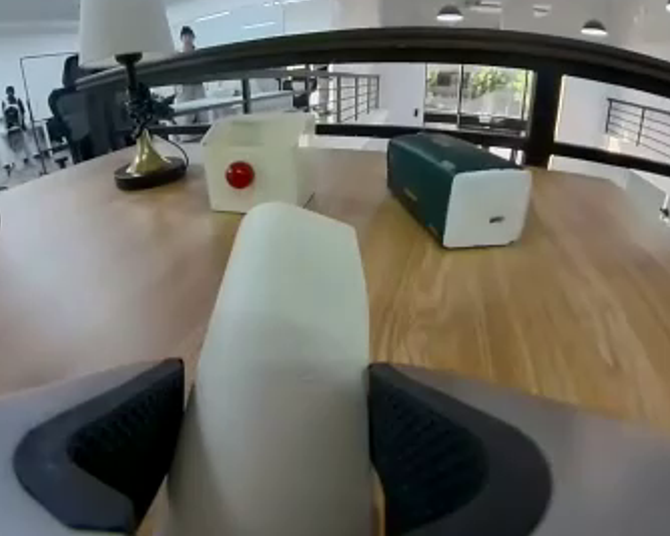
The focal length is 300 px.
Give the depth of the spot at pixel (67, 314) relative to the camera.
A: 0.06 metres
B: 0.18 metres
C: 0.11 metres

B: 0.18 metres

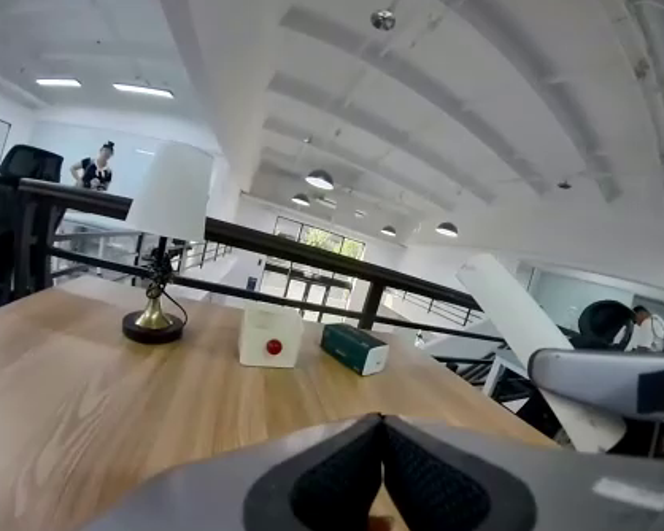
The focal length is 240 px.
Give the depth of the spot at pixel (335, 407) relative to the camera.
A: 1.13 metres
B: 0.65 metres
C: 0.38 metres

C: 0.38 metres

